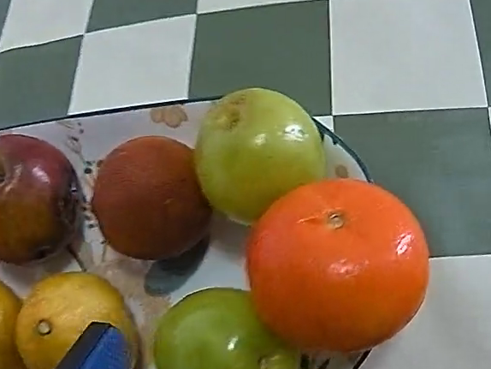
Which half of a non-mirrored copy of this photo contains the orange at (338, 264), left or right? right
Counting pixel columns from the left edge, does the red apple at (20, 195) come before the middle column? yes
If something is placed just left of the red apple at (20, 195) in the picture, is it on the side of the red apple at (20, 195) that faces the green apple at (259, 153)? no
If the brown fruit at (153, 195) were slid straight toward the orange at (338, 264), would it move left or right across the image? right
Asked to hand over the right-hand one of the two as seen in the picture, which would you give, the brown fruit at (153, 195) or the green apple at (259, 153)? the green apple
